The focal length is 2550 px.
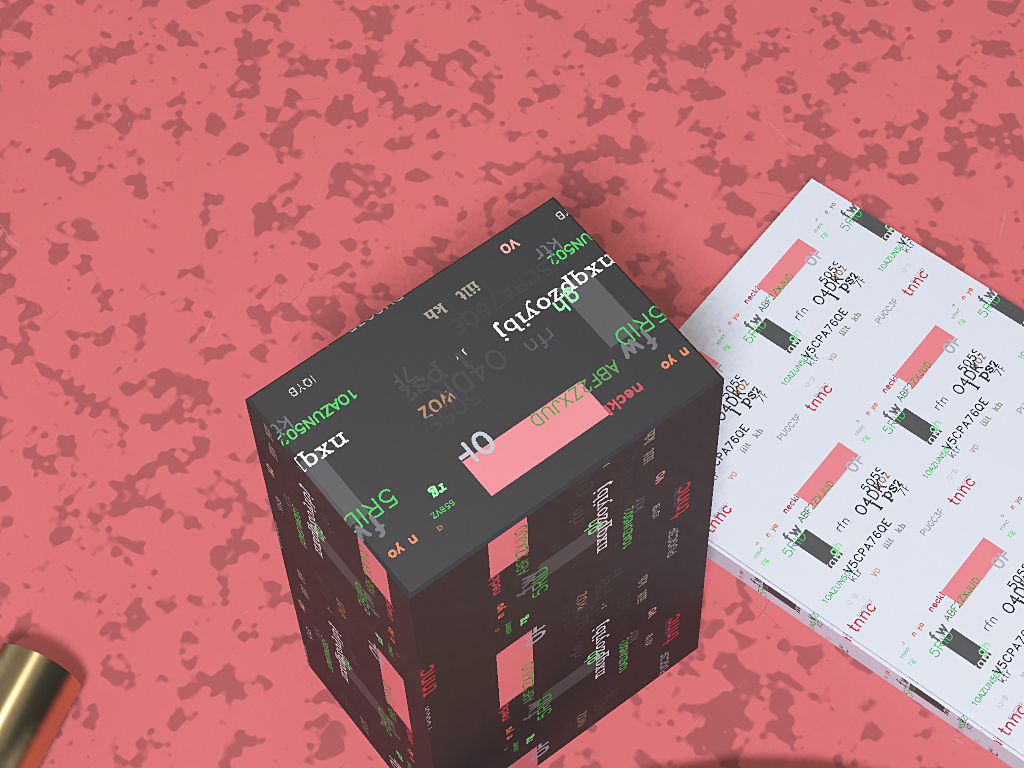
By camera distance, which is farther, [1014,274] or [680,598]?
[1014,274]

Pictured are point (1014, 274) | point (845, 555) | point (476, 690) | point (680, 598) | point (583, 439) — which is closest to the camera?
point (583, 439)

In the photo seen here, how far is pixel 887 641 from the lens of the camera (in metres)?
0.728

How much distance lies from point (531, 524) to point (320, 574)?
0.079 meters

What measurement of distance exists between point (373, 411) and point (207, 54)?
0.936ft

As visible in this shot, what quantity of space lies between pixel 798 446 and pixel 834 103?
134mm

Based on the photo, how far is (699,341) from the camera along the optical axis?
0.778 meters

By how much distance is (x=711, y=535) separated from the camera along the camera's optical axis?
2.447 feet

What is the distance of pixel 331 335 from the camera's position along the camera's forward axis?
2.604 feet

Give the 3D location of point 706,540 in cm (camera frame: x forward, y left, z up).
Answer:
(67.5, -5.2, -4.1)

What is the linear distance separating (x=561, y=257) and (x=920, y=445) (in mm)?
186

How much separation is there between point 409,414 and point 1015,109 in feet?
1.032

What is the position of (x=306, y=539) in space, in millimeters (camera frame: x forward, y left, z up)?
(634, 51, -39)

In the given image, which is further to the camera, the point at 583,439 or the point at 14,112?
the point at 14,112

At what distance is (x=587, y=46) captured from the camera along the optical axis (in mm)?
846

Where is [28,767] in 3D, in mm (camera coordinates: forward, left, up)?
(708, 134, -107)

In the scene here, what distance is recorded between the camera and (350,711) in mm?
724

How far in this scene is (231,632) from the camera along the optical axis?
745mm

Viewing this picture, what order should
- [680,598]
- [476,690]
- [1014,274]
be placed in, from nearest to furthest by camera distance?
1. [476,690]
2. [680,598]
3. [1014,274]

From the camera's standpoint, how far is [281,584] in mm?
752

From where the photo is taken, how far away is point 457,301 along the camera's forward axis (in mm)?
611

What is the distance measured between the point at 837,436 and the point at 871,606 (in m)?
0.056

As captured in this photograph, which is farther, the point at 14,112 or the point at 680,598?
the point at 14,112
